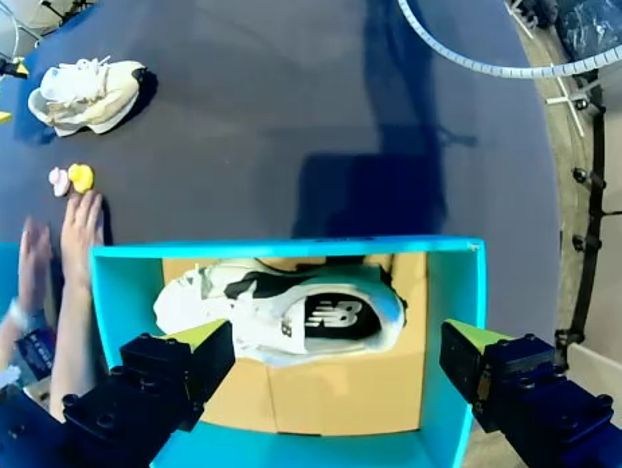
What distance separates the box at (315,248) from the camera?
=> Its depth is about 21.0 centimetres.
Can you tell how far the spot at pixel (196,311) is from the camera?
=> I'd say 28.1 centimetres.
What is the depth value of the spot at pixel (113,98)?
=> The camera is 32.8 centimetres from the spot at pixel (113,98).
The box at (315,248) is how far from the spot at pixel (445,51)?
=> It's about 35.9 centimetres.
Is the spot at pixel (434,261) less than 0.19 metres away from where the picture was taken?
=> no
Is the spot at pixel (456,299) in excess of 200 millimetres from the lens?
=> yes
